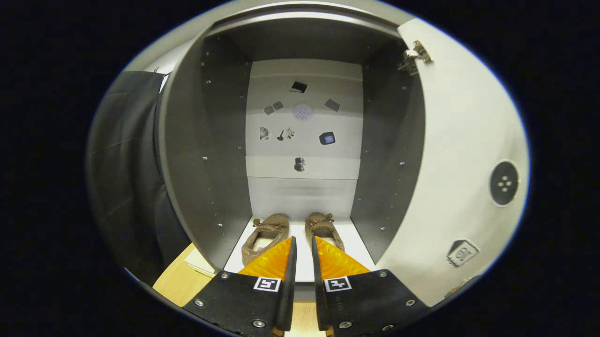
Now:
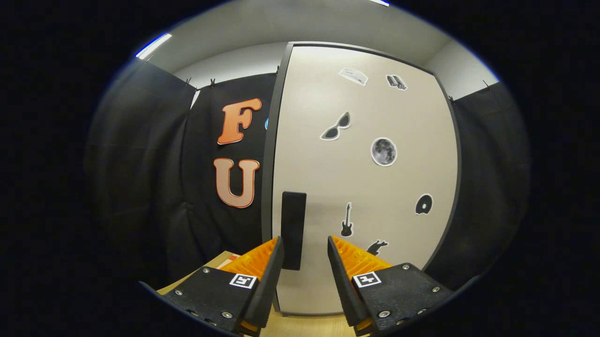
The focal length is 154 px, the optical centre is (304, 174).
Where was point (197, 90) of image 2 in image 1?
[165, 75]
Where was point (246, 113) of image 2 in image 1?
hidden
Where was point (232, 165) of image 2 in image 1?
hidden
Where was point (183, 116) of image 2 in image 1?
[152, 102]
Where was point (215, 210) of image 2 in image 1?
hidden
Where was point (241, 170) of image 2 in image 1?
hidden
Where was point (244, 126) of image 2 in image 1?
hidden
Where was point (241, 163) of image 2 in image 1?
hidden
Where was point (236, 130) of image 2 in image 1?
hidden
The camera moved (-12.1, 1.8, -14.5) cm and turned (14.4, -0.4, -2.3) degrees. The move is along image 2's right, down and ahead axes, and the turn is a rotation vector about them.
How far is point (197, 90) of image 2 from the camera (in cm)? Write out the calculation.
Match in image 1: (165, 75)
Lens distortion: too large to triangulate
Depth by eye ≈ 80.8 cm
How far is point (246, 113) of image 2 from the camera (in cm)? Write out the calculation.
Match in image 1: hidden, so can't triangulate
Depth by eye ≈ 79.5 cm
